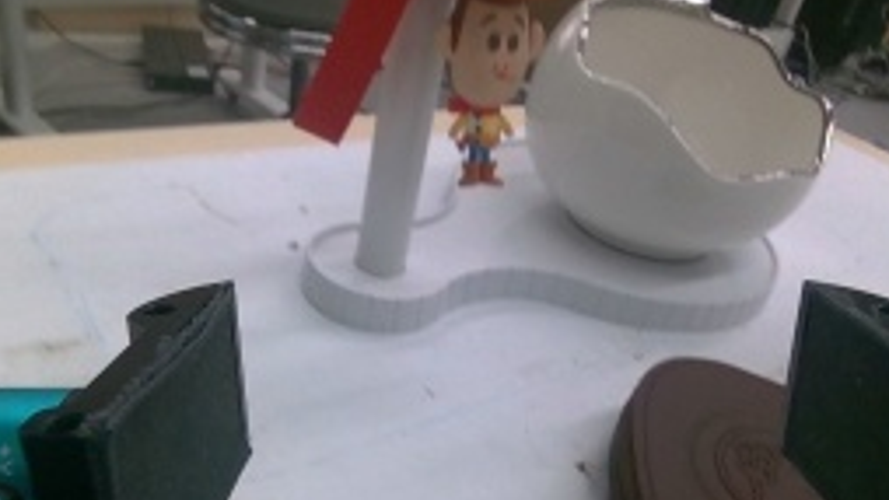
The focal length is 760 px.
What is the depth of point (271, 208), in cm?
34.8
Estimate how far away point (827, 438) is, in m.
0.097
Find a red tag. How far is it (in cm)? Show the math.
Pixel: (358, 61)
Edges: (347, 1), (398, 26)
Size in the image = √((398 − 347)² + (26 − 1)²) = 57 px
Physical size ≈ 1.7 cm
Depth = focal length × physical size ÷ size in the image = 760 × 1.7 ÷ 57 = 22.7 cm
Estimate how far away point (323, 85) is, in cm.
23.7
